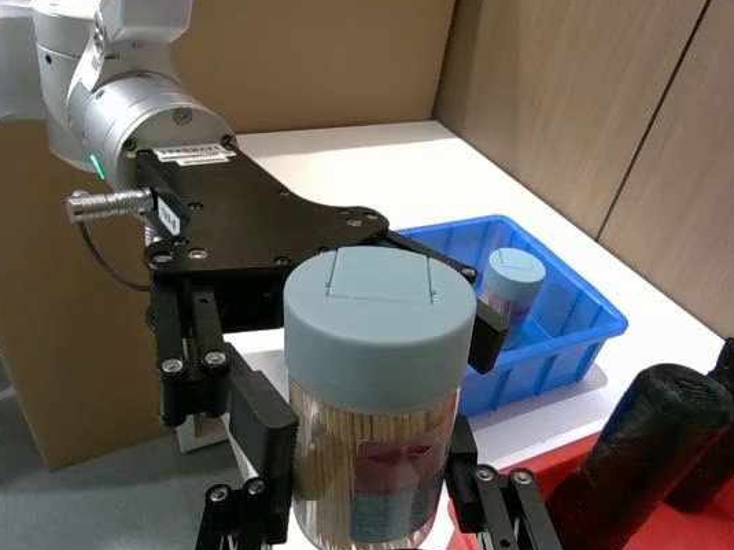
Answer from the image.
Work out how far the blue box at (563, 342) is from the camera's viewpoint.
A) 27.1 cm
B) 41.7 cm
B) 41.7 cm
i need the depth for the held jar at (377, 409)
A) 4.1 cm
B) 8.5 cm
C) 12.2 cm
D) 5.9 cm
C) 12.2 cm
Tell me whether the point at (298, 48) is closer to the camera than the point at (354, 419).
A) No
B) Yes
A) No
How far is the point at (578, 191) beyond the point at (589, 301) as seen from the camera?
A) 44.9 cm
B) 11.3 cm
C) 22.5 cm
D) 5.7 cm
C) 22.5 cm
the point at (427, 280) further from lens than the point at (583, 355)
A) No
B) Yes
A) No
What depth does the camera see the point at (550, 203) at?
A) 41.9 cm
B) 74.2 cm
B) 74.2 cm
